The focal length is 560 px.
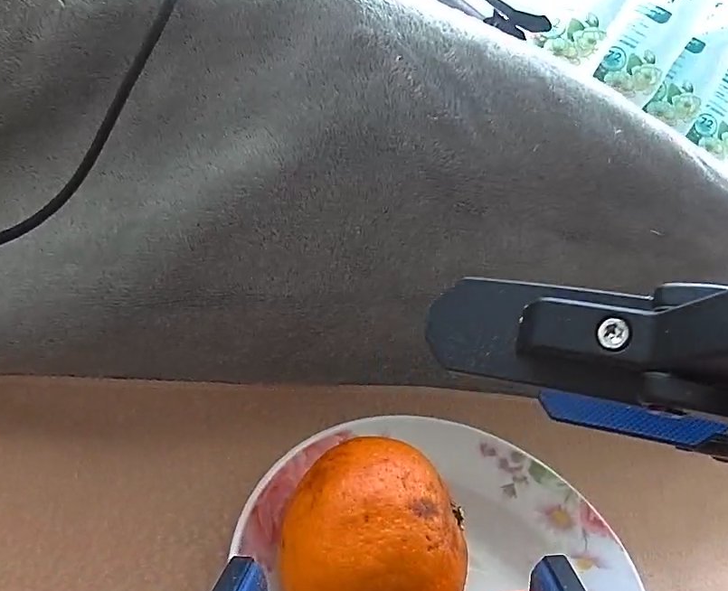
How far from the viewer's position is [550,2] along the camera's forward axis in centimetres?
38.1

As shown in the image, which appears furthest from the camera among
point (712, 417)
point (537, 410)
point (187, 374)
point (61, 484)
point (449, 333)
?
point (537, 410)

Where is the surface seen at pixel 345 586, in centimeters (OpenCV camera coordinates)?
(-0.6, 8.0, 13.9)

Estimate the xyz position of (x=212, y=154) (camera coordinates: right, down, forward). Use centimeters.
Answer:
(-5.0, -4.9, 17.9)

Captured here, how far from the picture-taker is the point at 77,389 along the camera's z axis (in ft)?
0.719

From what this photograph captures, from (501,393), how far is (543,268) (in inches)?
3.71

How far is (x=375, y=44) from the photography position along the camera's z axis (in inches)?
6.90

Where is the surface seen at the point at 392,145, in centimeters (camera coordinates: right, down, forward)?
(0.9, -5.3, 19.0)

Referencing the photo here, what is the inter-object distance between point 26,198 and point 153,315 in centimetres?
6.6

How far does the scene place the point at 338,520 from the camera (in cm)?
14.8

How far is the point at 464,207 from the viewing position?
0.703 ft

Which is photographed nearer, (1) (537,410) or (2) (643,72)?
(1) (537,410)

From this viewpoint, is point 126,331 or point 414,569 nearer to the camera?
point 414,569

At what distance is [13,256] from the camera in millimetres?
172

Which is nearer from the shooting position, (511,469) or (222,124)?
(222,124)

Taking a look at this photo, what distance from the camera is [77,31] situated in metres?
0.148

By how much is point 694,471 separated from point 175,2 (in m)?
0.412

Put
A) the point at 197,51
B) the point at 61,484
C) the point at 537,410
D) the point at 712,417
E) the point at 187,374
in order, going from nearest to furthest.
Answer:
the point at 712,417 < the point at 197,51 < the point at 61,484 < the point at 187,374 < the point at 537,410

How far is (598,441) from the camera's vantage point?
1.047 ft

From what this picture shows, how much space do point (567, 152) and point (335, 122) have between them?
0.320 ft

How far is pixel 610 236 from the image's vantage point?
24.8 cm

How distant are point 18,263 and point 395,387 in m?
0.187
